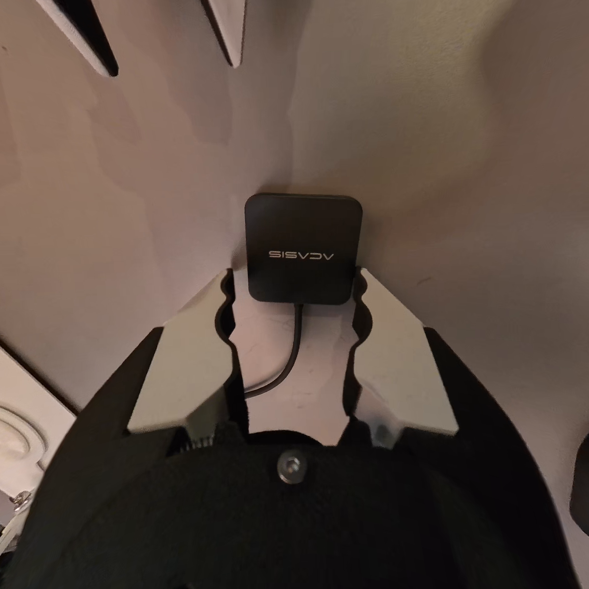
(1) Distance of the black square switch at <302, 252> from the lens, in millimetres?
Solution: It's 135 mm away.
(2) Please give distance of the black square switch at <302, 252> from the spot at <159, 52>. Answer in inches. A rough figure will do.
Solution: Somewhere around 4 in.
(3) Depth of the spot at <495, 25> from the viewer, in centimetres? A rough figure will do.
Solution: Depth: 10 cm.
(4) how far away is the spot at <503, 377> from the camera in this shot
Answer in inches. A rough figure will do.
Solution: About 7 in.
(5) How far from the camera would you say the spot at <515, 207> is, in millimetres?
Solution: 134 mm, roughly.
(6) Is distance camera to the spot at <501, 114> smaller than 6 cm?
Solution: no
